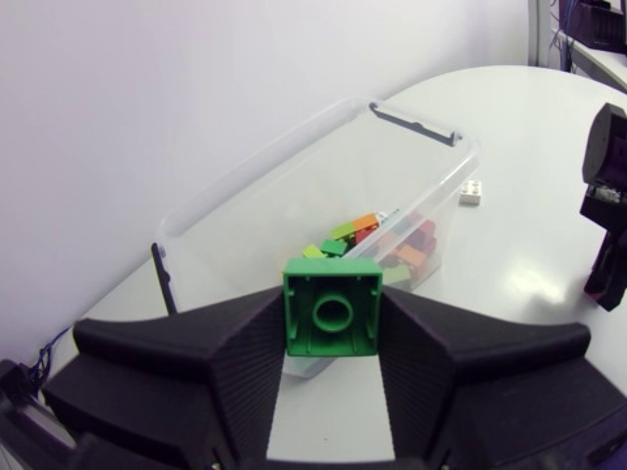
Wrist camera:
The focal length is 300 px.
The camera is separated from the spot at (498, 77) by 59.4 cm.
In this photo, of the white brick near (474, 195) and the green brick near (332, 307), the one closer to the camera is the green brick.
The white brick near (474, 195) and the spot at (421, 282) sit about 15.5 cm from each other.
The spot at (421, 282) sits 34.1 cm from the camera.
